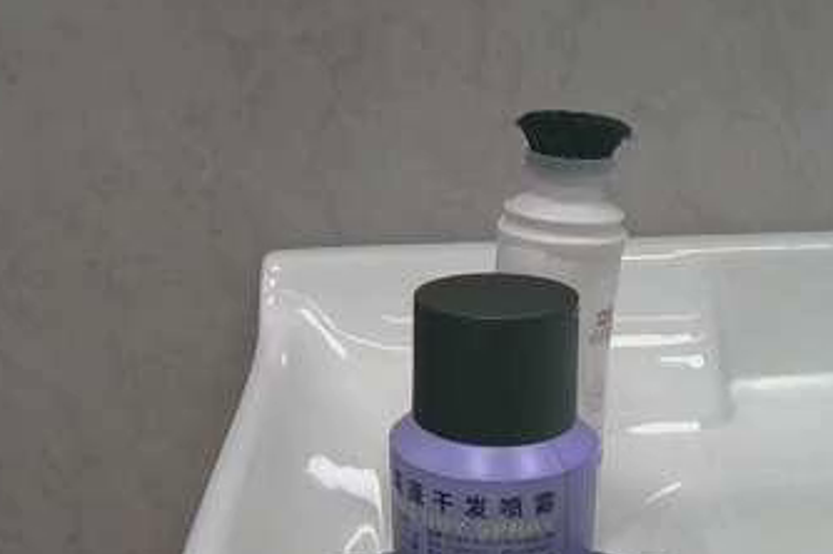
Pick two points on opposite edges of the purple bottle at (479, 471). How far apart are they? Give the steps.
Real span ~ 4.3 cm
Edges: (392, 471), (597, 471)
Apparent span = 597 - 392 = 205 px
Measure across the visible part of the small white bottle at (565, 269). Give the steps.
Real span ~ 3.6 cm
Edges: (497, 261), (616, 275)
Apparent span = sqrt((616 - 497)**2 + (275 - 261)**2) = 120 px
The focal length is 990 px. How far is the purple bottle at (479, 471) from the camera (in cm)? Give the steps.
Depth = focal length * real span / apparent span = 990 * 4.3 / 205 = 20.8 cm
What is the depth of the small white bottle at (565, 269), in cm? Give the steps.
Depth = focal length * real span / apparent span = 990 * 3.6 / 120 = 29.7 cm
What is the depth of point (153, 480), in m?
0.518
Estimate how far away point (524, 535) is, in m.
0.200
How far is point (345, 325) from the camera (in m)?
0.454
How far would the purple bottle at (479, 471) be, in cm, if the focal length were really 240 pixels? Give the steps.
Depth = focal length * real span / apparent span = 240 * 4.3 / 205 = 5.0 cm
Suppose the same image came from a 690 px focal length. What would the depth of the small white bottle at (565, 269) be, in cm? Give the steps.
Depth = focal length * real span / apparent span = 690 * 3.6 / 120 = 20.7 cm
